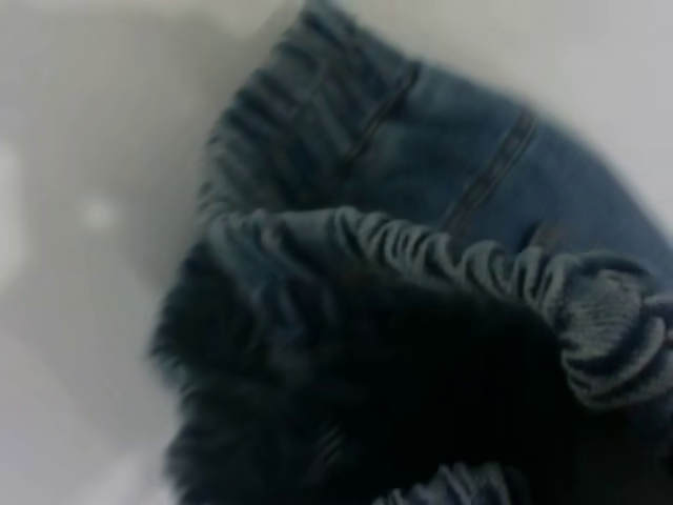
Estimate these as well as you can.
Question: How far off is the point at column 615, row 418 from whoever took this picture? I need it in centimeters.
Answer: 10.4 cm

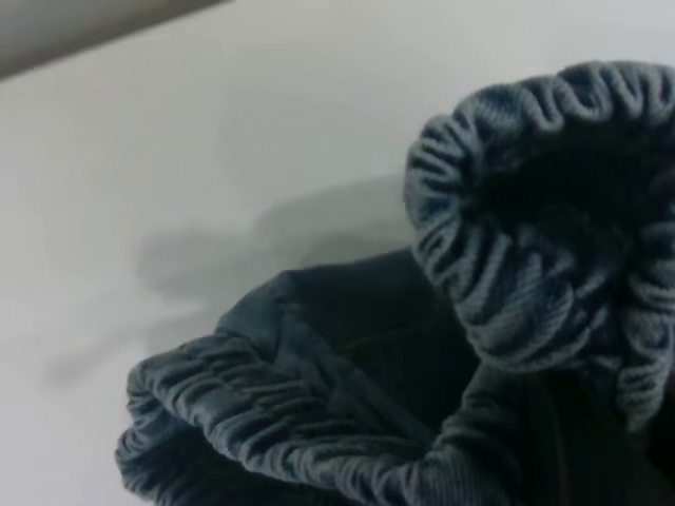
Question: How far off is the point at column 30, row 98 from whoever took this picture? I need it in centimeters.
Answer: 36.8 cm

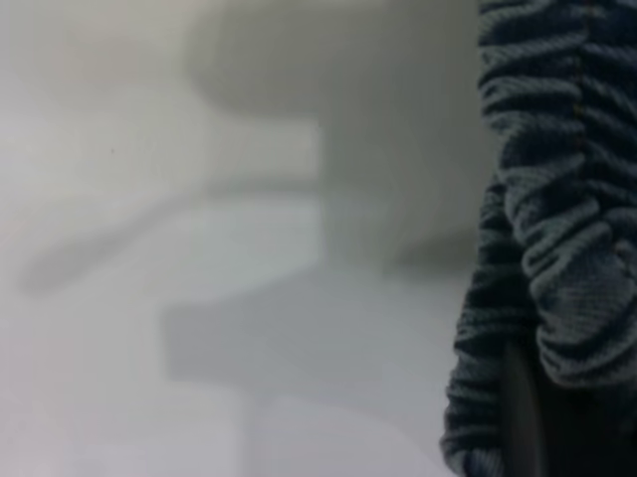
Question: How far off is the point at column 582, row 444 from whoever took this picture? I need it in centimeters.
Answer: 8.9 cm

